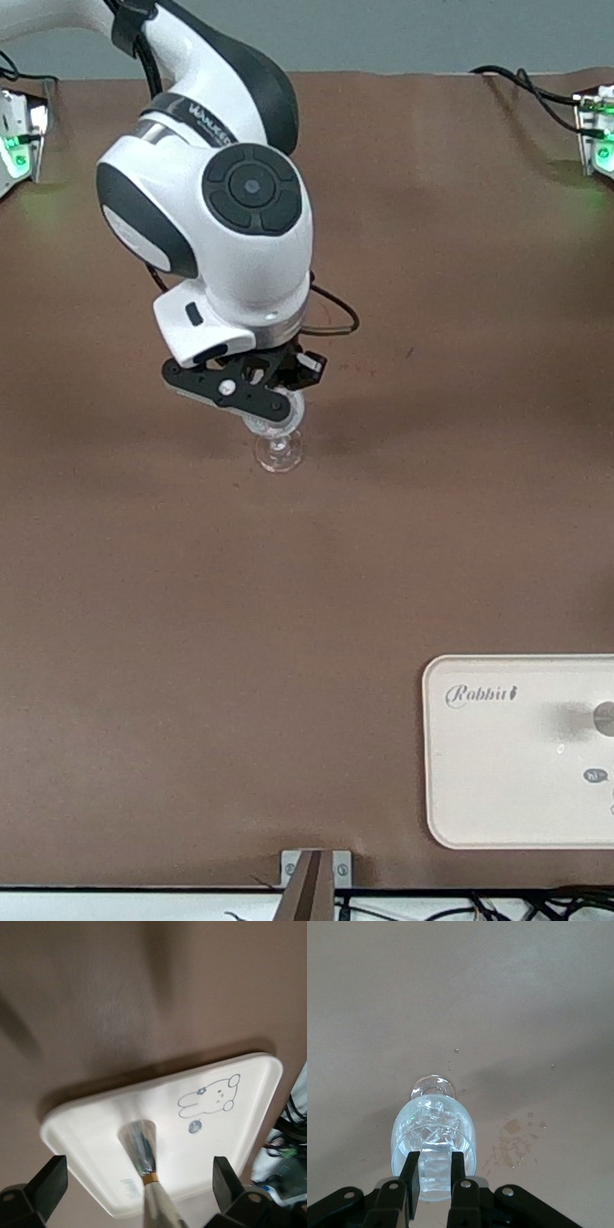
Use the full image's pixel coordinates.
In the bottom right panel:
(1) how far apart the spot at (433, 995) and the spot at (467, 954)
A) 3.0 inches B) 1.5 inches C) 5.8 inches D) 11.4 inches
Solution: A)
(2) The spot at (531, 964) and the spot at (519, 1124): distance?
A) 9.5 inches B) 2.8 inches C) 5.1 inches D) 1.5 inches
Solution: A)
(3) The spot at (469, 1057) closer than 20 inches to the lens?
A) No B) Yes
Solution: B)
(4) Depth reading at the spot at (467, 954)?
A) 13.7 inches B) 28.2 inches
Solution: A)
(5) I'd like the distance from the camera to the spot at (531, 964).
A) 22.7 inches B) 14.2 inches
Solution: B)
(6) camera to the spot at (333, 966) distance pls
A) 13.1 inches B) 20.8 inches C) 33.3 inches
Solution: A)
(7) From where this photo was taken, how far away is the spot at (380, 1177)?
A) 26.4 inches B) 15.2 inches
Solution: B)
